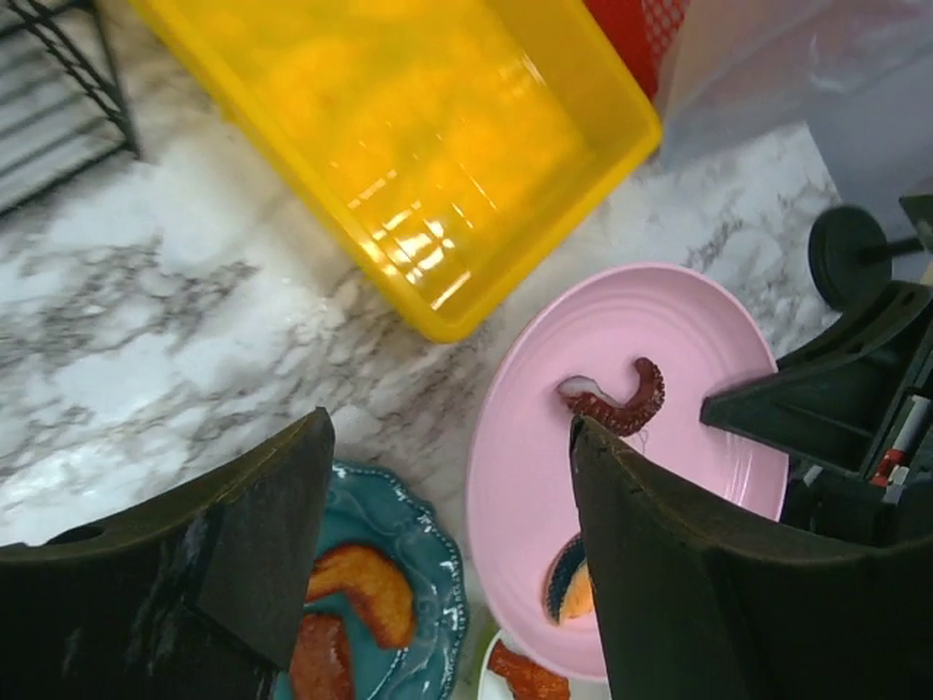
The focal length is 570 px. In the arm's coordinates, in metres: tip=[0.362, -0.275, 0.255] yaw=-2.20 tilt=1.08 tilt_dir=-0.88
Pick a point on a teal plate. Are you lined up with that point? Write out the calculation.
Teal plate: at (438, 585)
Spot straight below the gripper: (304, 436)
Gap right in the image ≈ 0.087 m
Gap up in the image ≈ -0.095 m
Image right, in the arm's axes = (cos(yaw), sin(yaw)) = (cos(-2.20), sin(-2.20)) = (-0.589, -0.808)
Image up, in the arm's axes = (-sin(yaw), cos(yaw)) = (0.808, -0.589)
Move = gap right * image right + gap up * image up = 0.087 * (-0.589, -0.808) + (-0.095) * (0.808, -0.589) = (-0.128, -0.014) m
Goal = tip + move = (0.362, -0.275) + (-0.128, -0.014) = (0.234, -0.289) m
Distance to move = sqrt((-0.128)^2 + (-0.014)^2) = 0.129 m
Lined up (within 0.02 m)? 0.129 >= 0.02, so no
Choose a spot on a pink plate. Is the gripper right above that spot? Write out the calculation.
Pink plate: at (642, 350)
Spot straight below the gripper: (304, 436)
Gap right in the image ≈ 0.146 m
Gap up in the image ≈ 0.043 m
Image right, in the arm's axes = (cos(yaw), sin(yaw)) = (cos(-2.20), sin(-2.20)) = (-0.589, -0.808)
Image up, in the arm's axes = (-sin(yaw), cos(yaw)) = (0.808, -0.589)
Move = gap right * image right + gap up * image up = 0.146 * (-0.589, -0.808) + 0.043 * (0.808, -0.589) = (-0.051, -0.143) m
Goal = tip + move = (0.362, -0.275) + (-0.051, -0.143) = (0.311, -0.418) m
Distance to move = sqrt((-0.051)^2 + (-0.143)^2) = 0.152 m
Lined up (within 0.02 m)? 0.152 >= 0.02, so no
